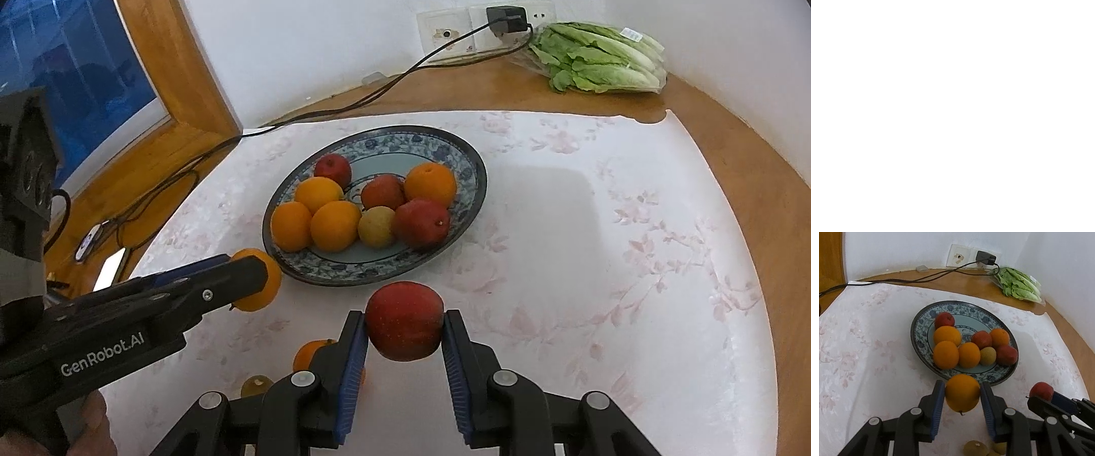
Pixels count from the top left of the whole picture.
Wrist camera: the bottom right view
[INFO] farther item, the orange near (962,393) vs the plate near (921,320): The plate.
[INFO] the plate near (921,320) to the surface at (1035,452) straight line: 249 millimetres.
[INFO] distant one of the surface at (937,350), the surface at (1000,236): The surface at (1000,236).
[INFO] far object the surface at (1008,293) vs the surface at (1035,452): The surface at (1008,293).
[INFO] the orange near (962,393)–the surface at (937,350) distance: 69 millimetres.
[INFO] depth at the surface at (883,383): 149 millimetres.
